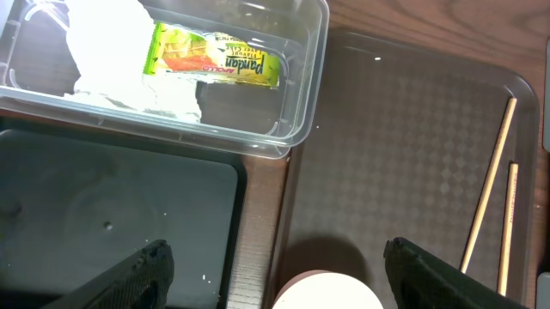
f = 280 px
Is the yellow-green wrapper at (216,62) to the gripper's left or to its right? I'm going with left.
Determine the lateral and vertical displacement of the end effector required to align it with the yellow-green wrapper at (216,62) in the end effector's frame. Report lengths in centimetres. Shift 6.5 centimetres to the left and 3.1 centimetres up.
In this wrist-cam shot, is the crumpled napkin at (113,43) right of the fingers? No
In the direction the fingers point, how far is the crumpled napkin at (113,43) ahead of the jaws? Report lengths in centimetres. About 22.1 centimetres, forward only.
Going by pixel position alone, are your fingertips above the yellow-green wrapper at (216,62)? No.
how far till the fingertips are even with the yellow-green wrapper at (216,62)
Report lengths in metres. Still 0.239 metres.
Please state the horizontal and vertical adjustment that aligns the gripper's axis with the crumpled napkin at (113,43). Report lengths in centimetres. The alignment correction needed for the crumpled napkin at (113,43) in gripper coordinates is 16.1 centimetres to the left and 5.2 centimetres up.
